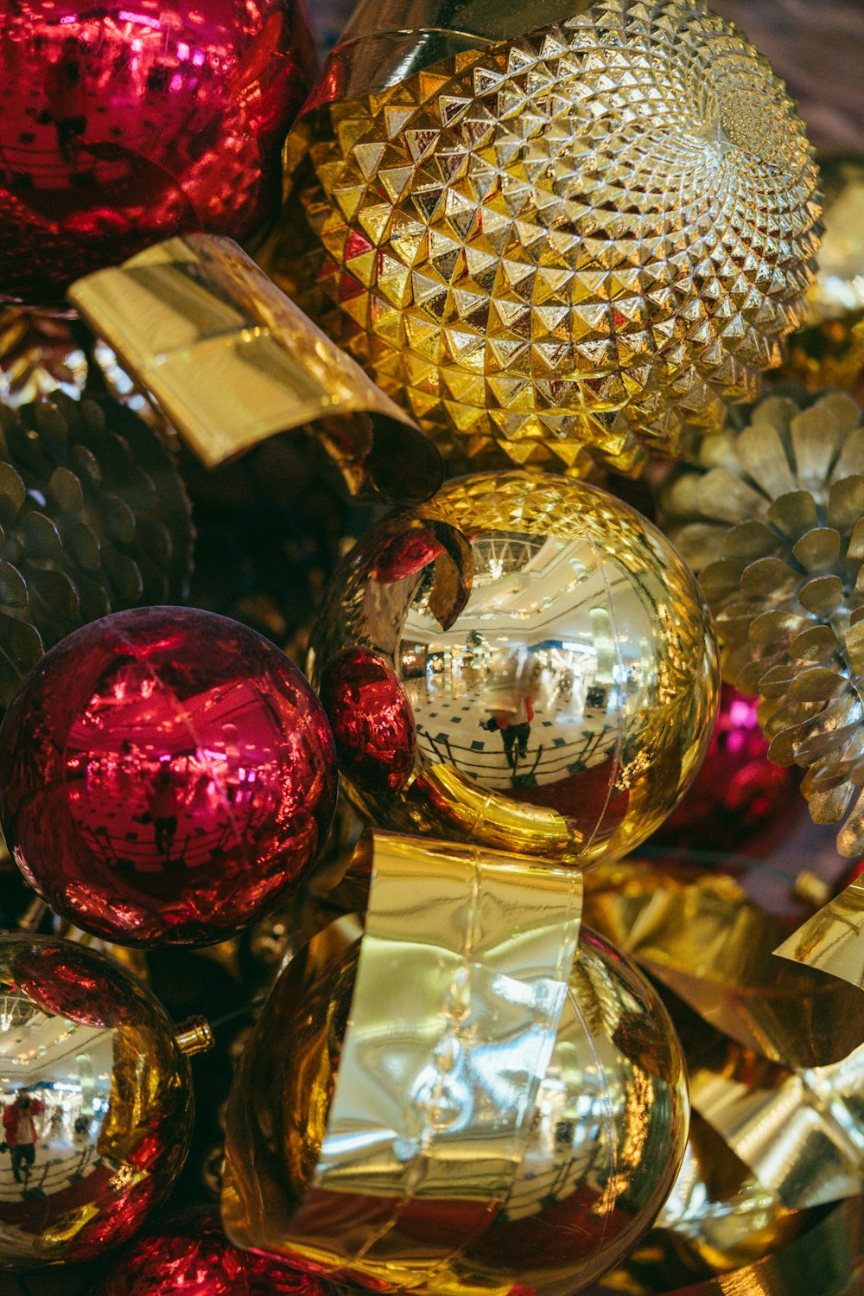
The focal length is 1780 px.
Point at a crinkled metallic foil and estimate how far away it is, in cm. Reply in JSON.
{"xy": [248, 364], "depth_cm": 32.1}
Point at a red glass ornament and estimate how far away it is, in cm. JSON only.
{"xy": [731, 786], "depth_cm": 47.4}
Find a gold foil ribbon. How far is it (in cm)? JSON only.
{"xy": [436, 1050], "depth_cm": 32.4}
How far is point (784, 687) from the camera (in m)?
0.400
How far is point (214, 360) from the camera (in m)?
0.320
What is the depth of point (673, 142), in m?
0.376
